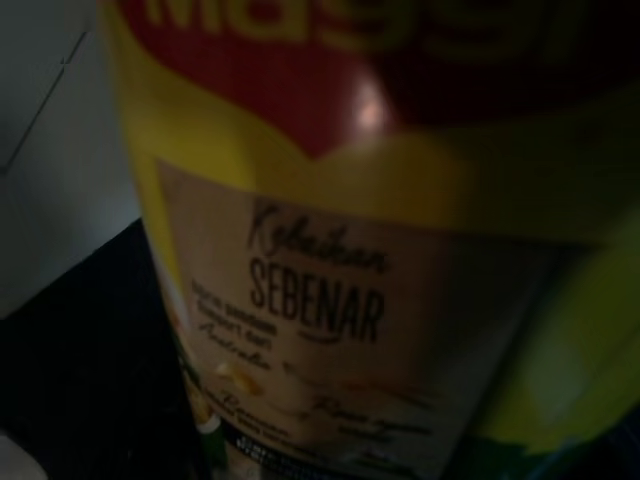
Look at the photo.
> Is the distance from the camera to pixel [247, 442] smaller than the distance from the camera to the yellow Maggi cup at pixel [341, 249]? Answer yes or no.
No
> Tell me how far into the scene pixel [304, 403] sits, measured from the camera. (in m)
Approximately 0.066m
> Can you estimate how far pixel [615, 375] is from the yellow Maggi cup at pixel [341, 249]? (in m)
Approximately 0.048m
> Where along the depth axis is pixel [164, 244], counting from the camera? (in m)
Approximately 0.066m
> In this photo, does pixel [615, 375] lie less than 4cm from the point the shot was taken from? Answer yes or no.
No
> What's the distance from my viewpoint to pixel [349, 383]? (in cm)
Approximately 6.3cm
